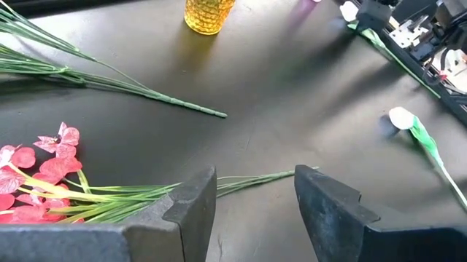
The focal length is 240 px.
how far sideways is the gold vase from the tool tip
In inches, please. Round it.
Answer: left by 2 in
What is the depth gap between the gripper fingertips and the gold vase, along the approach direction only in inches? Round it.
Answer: ~11 in
